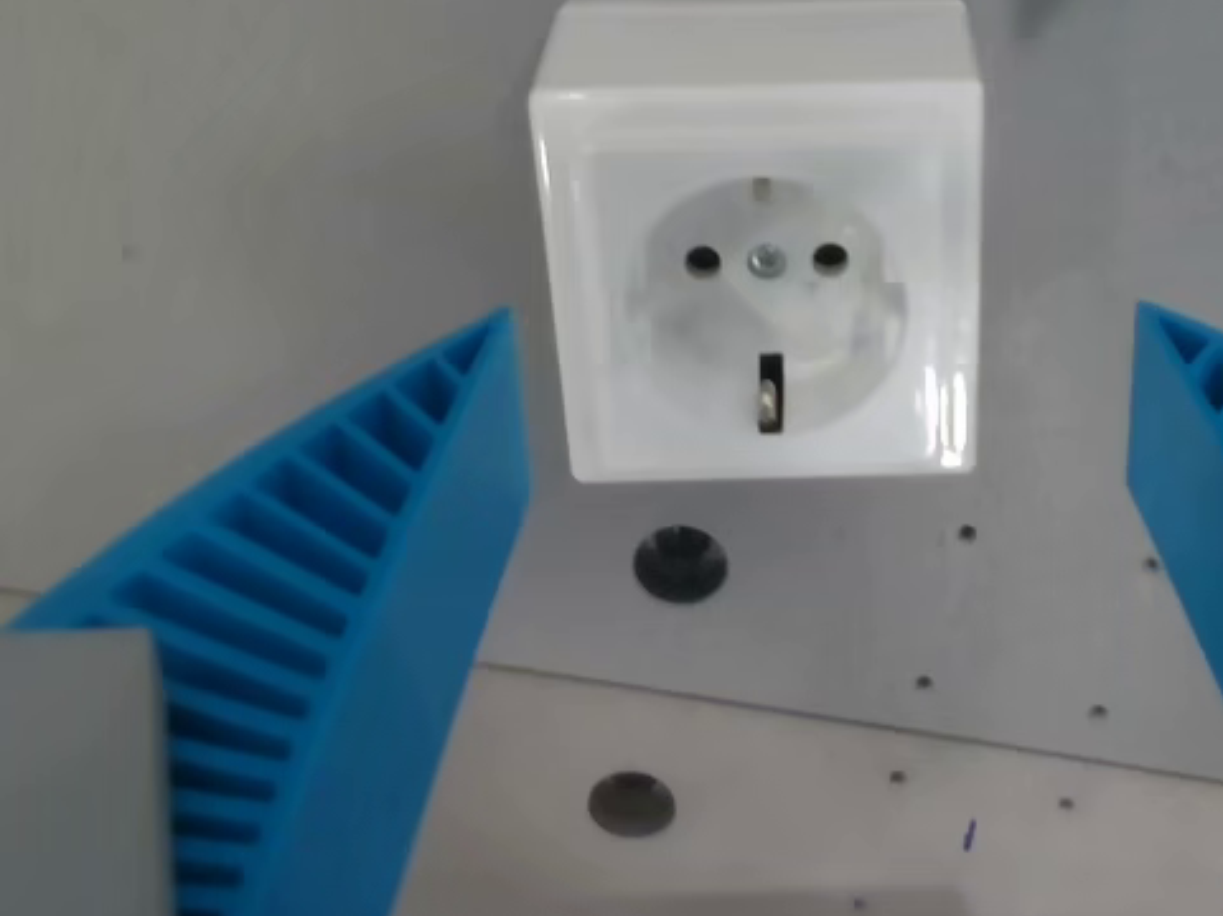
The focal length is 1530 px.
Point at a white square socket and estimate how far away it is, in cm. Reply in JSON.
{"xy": [758, 164], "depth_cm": 20.7}
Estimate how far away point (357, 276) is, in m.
0.267
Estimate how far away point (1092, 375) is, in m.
0.277
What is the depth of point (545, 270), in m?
0.267
